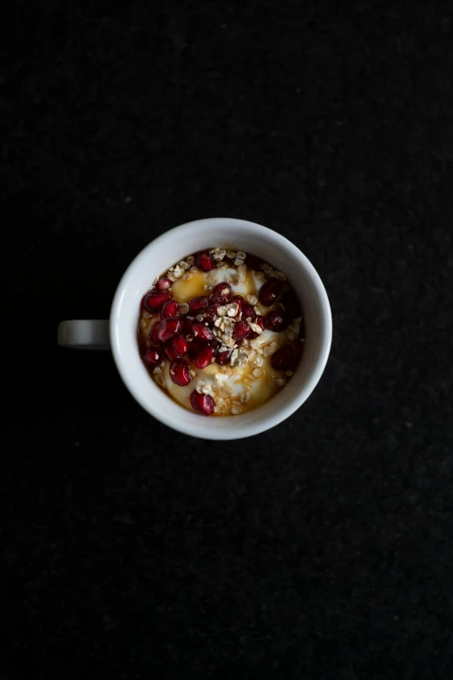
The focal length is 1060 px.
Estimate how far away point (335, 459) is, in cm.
52.9
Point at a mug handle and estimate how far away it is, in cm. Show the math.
Pixel: (84, 333)
Endpoints: (57, 333), (108, 334)
Span in the image = √((108 − 57)² + (334 − 333)²) = 51 px
Real span ≈ 2.2 cm
Depth = focal length × real span ÷ span in the image = 1060 × 2.2 ÷ 51 = 45.7 cm
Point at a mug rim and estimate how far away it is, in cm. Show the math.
Pixel: (200, 420)
Endpoints: (139, 252), (300, 405)
Span in the image = √((300 − 139)² + (405 − 252)²) = 222 px
Real span ≈ 9.6 cm
Depth = focal length × real span ÷ span in the image = 1060 × 9.6 ÷ 222 = 45.8 cm
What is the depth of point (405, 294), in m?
0.531
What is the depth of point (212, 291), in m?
0.479
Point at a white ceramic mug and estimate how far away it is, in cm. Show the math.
Pixel: (144, 280)
Endpoints: (58, 334), (329, 319)
Span in the image = √((329 − 58)² + (334 − 319)²) = 271 px
Real span ≈ 11.9 cm
Depth = focal length × real span ÷ span in the image = 1060 × 11.9 ÷ 271 = 46.5 cm
